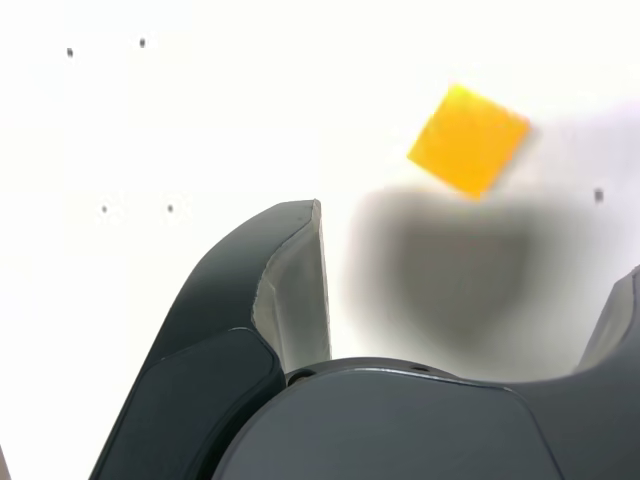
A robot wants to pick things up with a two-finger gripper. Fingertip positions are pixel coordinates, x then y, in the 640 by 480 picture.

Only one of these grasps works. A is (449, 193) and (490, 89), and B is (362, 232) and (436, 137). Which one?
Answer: A

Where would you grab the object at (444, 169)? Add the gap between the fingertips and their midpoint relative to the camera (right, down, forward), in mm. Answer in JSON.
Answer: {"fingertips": [[407, 110], [514, 169]], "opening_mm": 63, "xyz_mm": [75, -53, 203]}

